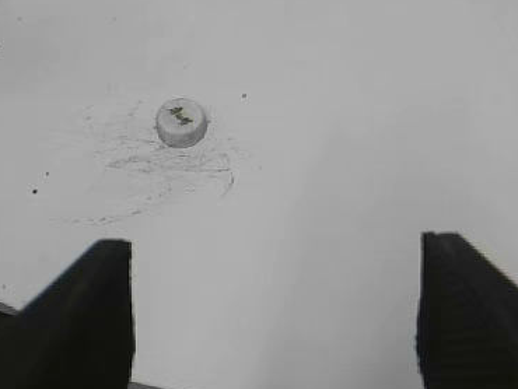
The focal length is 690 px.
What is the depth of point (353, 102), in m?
0.445
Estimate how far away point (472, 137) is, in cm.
43.3
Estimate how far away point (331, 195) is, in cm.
40.5
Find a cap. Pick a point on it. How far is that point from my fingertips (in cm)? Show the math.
Where the fingertips would meet: pixel (280, 290), depth: about 12.1 cm
Cap: pixel (181, 121), depth: about 41.6 cm
Ahead = object depth - fingertip depth = 41.6 - 12.1 = 29.5 cm
Right of the fingertips: about -6.3 cm
Down from the fingertips: about -4.1 cm
Distance = sqrt(ahead^2 + right^2 + down^2) = sqrt(29.5^2 + (-6.3)^2 + (-4.1)^2) = 30.4 cm
